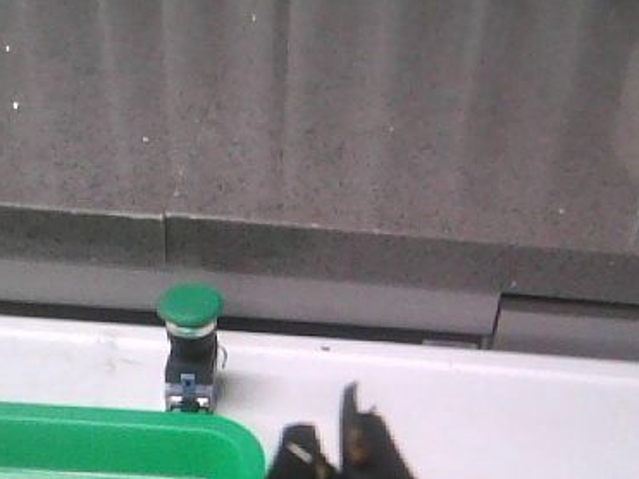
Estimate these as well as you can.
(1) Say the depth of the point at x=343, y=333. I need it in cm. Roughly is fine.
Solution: About 60 centimeters.
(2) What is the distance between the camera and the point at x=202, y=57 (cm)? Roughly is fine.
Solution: About 78 centimeters.
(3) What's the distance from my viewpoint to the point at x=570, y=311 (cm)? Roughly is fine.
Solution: About 58 centimeters.
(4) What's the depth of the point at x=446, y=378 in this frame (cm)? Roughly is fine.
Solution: About 57 centimeters.
